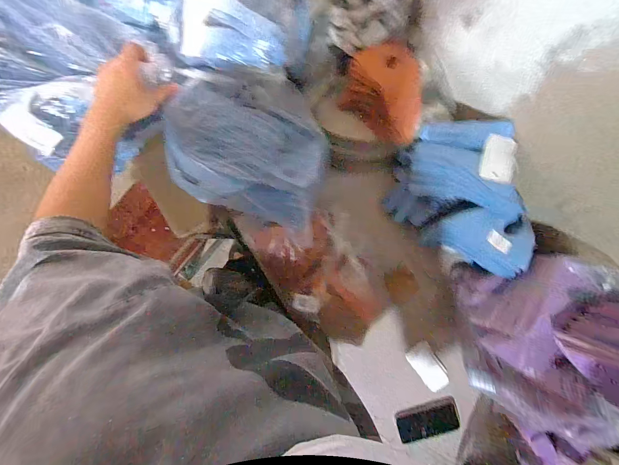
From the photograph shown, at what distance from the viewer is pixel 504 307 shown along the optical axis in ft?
2.00

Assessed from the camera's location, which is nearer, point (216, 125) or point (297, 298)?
point (216, 125)

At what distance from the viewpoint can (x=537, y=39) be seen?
0.44 m

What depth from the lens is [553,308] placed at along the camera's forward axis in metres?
0.56

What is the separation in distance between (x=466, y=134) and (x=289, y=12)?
17.21 inches

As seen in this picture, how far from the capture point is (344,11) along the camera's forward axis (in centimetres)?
59.3

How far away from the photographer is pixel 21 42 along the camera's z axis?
0.53m

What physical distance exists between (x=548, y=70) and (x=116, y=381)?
26.34 inches

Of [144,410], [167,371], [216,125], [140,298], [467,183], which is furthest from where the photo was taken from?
[467,183]

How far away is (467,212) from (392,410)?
52.3cm

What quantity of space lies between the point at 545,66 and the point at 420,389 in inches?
28.40

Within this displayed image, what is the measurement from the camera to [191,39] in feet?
1.62

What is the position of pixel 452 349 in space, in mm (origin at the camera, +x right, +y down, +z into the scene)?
(353, 288, 721)

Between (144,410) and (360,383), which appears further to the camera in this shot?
(360,383)

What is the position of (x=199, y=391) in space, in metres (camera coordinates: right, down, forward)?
(-0.087, 0.125, 0.230)

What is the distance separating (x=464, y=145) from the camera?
0.65 meters

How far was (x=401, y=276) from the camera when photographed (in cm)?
73.6

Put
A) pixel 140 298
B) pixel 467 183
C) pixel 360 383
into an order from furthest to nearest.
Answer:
1. pixel 360 383
2. pixel 467 183
3. pixel 140 298

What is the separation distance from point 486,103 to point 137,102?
2.117 ft

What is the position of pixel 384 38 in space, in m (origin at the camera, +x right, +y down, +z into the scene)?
(0.150, -0.387, 0.584)

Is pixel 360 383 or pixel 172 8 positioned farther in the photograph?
pixel 360 383

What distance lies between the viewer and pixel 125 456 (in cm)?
16.1

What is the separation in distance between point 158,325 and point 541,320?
65.6 cm
